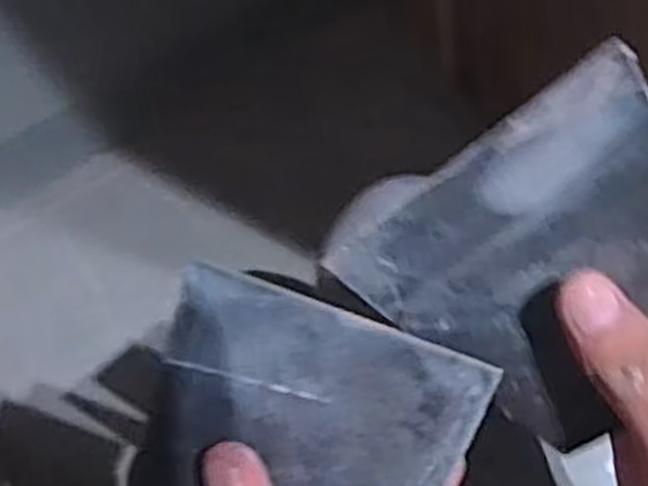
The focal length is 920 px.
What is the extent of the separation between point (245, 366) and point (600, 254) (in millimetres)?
110

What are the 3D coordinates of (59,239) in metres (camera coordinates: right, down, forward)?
(-0.285, -0.002, 1.081)

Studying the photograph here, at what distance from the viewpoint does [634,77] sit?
0.227 m

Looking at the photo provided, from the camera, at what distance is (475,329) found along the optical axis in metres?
0.280

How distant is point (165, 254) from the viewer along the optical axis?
1.101 metres

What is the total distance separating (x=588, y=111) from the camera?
0.769 feet

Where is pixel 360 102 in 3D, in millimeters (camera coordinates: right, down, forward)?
(50, -163, 1087)

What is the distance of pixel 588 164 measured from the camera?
24.1cm

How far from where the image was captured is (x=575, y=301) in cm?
24.8

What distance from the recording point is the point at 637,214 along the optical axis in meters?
0.244

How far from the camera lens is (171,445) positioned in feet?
0.928

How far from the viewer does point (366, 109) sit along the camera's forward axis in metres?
1.090

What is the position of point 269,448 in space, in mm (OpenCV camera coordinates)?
(-14, 61, 277)
